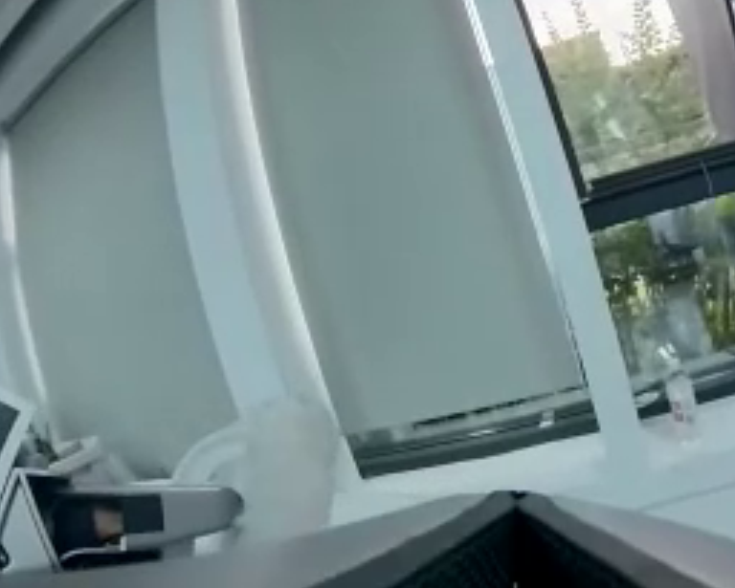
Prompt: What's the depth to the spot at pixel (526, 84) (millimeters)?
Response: Roughly 846 mm from the viewpoint.

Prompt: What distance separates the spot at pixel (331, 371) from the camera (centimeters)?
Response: I'd say 134.6 cm.

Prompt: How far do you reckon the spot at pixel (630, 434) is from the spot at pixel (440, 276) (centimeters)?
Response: About 62.8 cm, straight-line.

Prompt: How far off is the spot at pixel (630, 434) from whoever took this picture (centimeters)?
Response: The spot at pixel (630, 434) sits about 81.2 cm away.

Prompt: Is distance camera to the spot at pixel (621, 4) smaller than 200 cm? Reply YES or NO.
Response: YES

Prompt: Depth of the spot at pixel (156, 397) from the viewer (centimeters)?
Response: It's 163.3 cm away.

